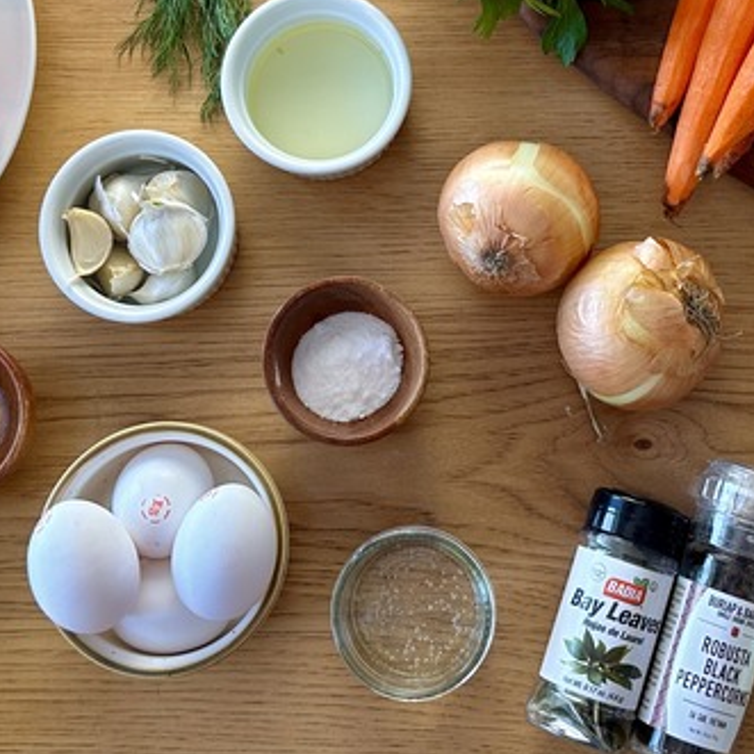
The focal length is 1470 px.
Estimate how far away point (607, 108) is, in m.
0.679
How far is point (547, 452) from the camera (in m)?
0.667
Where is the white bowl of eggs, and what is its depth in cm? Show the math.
Position in the image: (160, 550)
Edges: (55, 625), (267, 472)
Span in the image = √((267 − 55)² + (625 − 472)²) = 261 px
Physical span ≈ 11.1 cm
Distance = focal length × physical span ÷ span in the image = 1470 × 11.1 ÷ 261 = 62.5 cm
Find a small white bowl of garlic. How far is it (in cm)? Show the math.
Position in the image: (137, 226)
Edges: (44, 265), (231, 190)
Span in the image = √((231 − 44)² + (265 − 190)²) = 201 px
Physical span ≈ 9.0 cm
Distance = focal length × physical span ÷ span in the image = 1470 × 9.0 ÷ 201 = 65.8 cm
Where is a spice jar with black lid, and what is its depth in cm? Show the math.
Position in the image: (609, 620)
Edges: (575, 739), (643, 500)
Span in the image = √((643 − 575)² + (739 − 500)²) = 248 px
Physical span ≈ 10.6 cm
Distance = focal length × physical span ÷ span in the image = 1470 × 10.6 ÷ 248 = 62.8 cm
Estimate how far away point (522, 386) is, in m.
0.673
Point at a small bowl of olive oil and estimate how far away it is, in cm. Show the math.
Position in the image: (317, 83)
Edges: (244, 21), (390, 142)
Span in the image = √((390 − 244)² + (142 − 21)²) = 190 px
Physical span ≈ 8.6 cm
Distance = focal length × physical span ÷ span in the image = 1470 × 8.6 ÷ 190 = 66.5 cm
